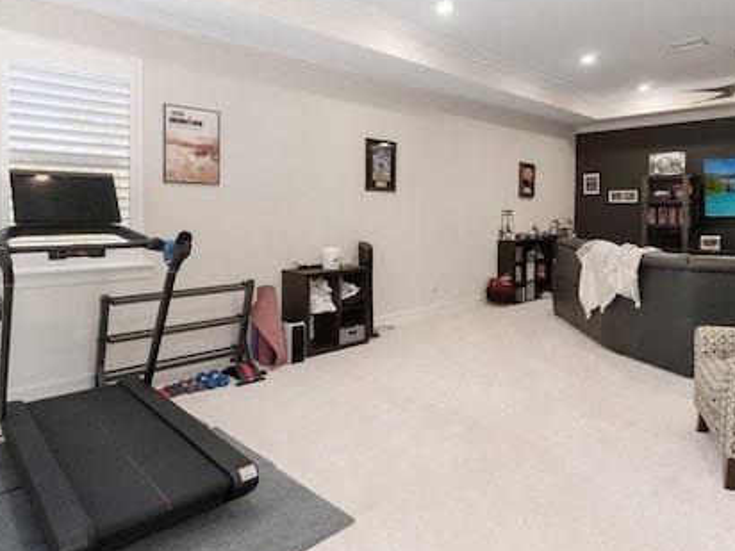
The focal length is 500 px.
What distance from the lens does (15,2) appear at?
3.03 m

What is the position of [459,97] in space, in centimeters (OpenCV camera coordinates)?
(113, -220, 602)

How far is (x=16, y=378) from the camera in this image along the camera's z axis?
3298mm

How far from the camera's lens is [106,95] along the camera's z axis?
3419mm

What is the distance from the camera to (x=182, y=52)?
12.2 ft

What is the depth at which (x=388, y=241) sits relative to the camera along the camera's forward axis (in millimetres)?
5500

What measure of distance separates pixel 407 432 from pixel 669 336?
240 cm

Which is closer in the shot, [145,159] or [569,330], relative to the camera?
[145,159]

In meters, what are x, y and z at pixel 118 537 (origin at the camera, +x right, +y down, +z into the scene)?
(-0.88, 0.92, 1.87)

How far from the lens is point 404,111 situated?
5.47 metres

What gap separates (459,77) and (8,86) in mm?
3910

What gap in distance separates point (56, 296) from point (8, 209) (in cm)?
63

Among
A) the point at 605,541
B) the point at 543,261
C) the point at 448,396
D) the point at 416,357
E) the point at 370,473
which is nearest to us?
the point at 605,541

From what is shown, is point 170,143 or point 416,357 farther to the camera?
point 416,357

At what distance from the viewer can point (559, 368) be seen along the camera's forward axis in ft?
13.6

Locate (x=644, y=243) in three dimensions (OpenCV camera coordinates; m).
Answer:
(4.11, -0.49, 7.40)

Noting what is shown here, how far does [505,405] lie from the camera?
3393 millimetres

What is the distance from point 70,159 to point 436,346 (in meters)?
3.32

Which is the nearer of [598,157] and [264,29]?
[264,29]

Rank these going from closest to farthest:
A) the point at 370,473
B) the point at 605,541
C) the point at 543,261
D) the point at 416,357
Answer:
the point at 605,541, the point at 370,473, the point at 416,357, the point at 543,261

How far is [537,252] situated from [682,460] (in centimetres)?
485

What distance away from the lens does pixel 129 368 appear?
145 inches

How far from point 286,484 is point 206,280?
6.77ft
